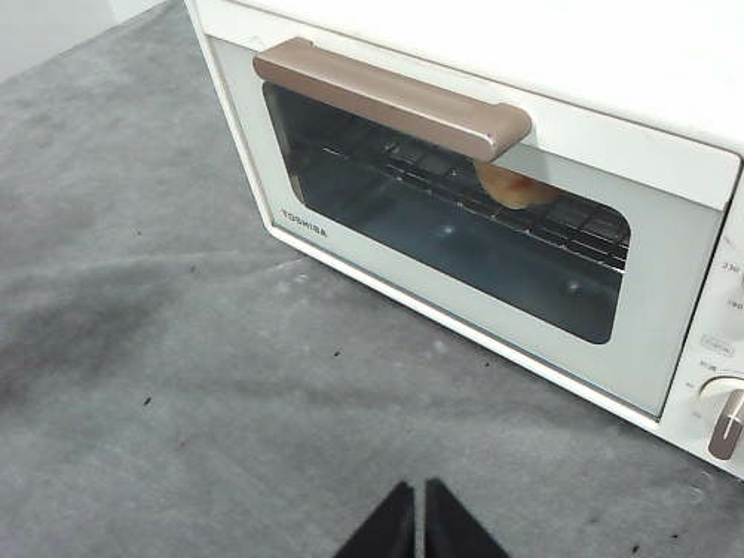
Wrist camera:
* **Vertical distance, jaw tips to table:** 0.22 metres
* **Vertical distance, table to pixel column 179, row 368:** 0.00 metres
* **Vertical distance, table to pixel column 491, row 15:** 0.20 metres
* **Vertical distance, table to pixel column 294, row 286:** 0.00 metres
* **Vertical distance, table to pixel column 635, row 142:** 0.19 metres
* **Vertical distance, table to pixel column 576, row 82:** 0.20 metres
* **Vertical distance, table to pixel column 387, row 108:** 0.18 metres
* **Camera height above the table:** 0.34 metres
